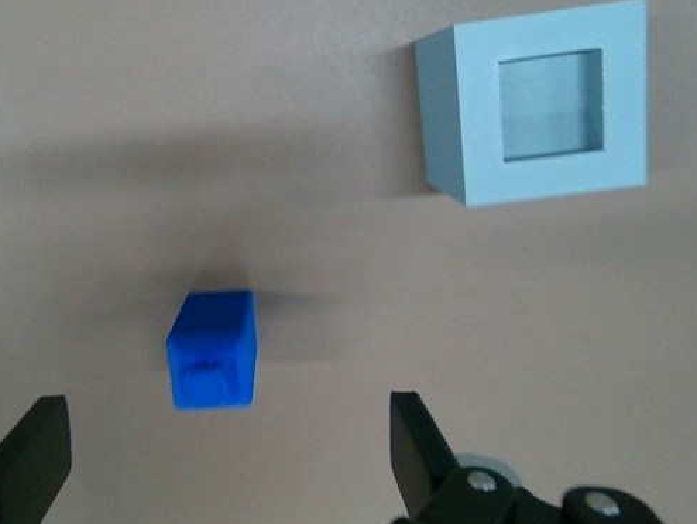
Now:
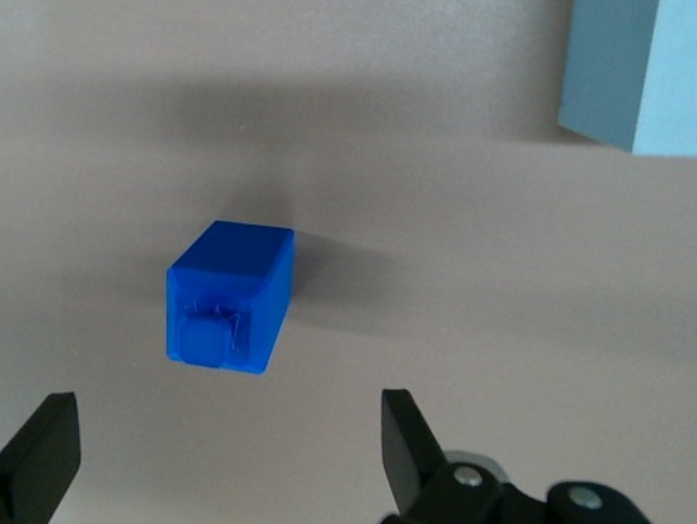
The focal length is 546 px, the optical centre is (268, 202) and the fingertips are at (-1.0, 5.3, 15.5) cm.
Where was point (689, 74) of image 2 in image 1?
[487, 153]
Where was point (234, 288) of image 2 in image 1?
[219, 344]
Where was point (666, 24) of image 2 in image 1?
[467, 125]
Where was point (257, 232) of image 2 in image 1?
[225, 297]
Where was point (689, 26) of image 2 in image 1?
[480, 126]
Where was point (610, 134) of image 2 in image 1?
[453, 191]
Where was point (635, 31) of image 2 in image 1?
[452, 127]
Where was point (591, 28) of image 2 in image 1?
[431, 120]
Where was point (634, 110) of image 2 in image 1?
[461, 178]
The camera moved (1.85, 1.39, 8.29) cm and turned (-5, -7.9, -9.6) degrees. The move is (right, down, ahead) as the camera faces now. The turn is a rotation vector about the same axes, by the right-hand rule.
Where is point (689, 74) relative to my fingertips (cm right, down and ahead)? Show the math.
Match in image 1: (487, 153)
Lens distortion: small
Corrected for the turn = (487, 153) rotated by (5, 7.9, 9.6) degrees = (592, 147)
Shift in x = 592 − 689 = -97 px
Pixels from centre = 592 − 268 = 324 px
Depth = (focal length × move right − pixels from centre × move ahead) / shift = (546 × 1.85 − 324 × 8.29) / (-97) = (1010.1 − 2685.96) / (-97) = -1675.86 / (-97) = 17.3 cm
Right of the camera ≈ 13.5 cm
Down from the camera ≈ -4.1 cm
Offset = (right, down, depth) − fingertips = (13.5, -4.1, 17.3) − (-1.0, 5.3, 15.5) = (14.5, -9.4, 1.8) cm
Would closing now pinch that exact spot? no
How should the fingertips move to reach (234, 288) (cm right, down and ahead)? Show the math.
Match in image 1: (219, 344)
Lens distortion: small
Corrected for the turn = (219, 344) rotated by (5, 7.9, 9.6) degrees = (276, 290)
Shift in x = 276 − 234 = 42 px
Pixels from centre = 276 − 268 = 8 px
Depth = (focal length × move right − pixels from centre × move ahead) / shift = (546 × 1.85 − 8 × 8.29) / 42 = (1010.1 − 66.32) / 42 = 943.78 / 42 = 22.5 cm
Right of the camera = (x − centre x) × depth / focal length = (234 − 268) × 22.5 / 546 = -1.4 cm
Down from the camera = (y − centre y) × depth / focal length = (288 − 202) × 22.5 / 546 = 3.5 cm
Offset = (right, down, depth) − fingertips = (-1.4, 3.5, 22.5) − (-1.0, 5.3, 15.5) = (-0.4, -1.8, 7.0) cm
Would closing now pinch that exact spot? no
